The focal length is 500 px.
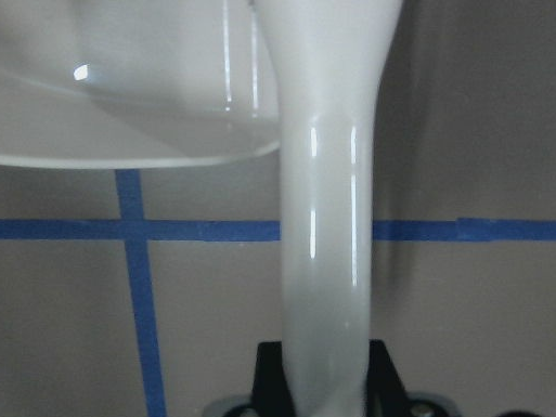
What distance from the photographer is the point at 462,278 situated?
0.23 m

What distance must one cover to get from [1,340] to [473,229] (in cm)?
22.8

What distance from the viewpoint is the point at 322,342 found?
0.12 m

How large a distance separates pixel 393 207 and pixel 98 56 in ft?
0.43

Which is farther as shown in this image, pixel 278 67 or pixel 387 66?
pixel 387 66

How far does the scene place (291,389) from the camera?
13.0 cm

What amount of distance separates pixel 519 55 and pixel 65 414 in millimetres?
275

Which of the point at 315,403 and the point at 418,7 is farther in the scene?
the point at 418,7

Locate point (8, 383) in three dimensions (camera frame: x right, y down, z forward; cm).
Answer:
(-13.7, 8.9, 26.1)

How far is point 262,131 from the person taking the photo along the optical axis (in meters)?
0.18

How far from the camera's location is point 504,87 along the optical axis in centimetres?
18.8

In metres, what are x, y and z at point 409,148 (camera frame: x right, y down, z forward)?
(0.053, -0.024, 0.200)

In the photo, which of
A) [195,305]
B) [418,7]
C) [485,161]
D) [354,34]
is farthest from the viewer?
[195,305]

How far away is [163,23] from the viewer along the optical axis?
180mm

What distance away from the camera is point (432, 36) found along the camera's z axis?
0.591ft

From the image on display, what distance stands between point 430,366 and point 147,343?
140mm

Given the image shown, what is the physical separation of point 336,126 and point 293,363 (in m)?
0.06

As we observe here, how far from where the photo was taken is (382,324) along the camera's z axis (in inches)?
9.45

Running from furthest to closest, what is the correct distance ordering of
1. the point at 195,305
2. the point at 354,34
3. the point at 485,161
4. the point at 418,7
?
the point at 195,305, the point at 485,161, the point at 418,7, the point at 354,34

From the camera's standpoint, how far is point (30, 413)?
0.884 ft

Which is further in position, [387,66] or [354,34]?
[387,66]

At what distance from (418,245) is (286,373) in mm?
111

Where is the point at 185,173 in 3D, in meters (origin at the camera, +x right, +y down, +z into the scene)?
(-0.038, -0.014, 0.209)
